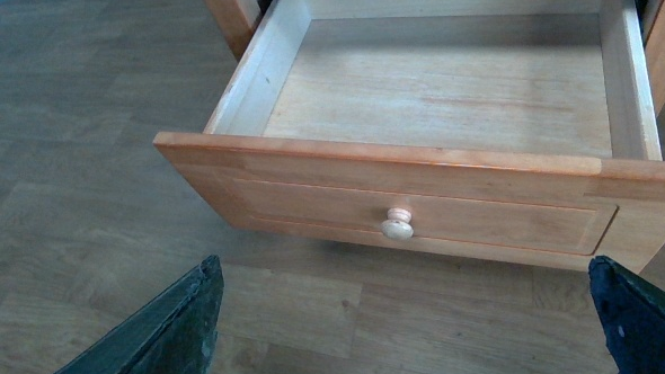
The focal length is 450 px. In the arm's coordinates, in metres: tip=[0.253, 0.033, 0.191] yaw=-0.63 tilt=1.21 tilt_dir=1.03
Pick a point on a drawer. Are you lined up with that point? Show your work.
Drawer: pixel (451, 82)
Going straight down, the gripper lands: below the image
Offset right in the image ≈ 0.034 m
Offset up in the image ≈ 0.310 m
Image right, in the arm's axes = (cos(yaw), sin(yaw)) = (cos(-0.63), sin(-0.63)) = (0.808, -0.589)
Image up, in the arm's axes = (-sin(yaw), cos(yaw)) = (0.589, 0.808)
Move = offset right × image right + offset up × image up = 0.034 × (0.808, -0.589) + 0.310 × (0.589, 0.808) = (0.210, 0.230) m
Target = tip + move = (0.253, 0.033) + (0.210, 0.230) = (0.463, 0.263) m
Distance to move = √(0.210² + 0.230²) = 0.311 m
Lined up (within 0.02 m)? 0.311 ≥ 0.02, so no
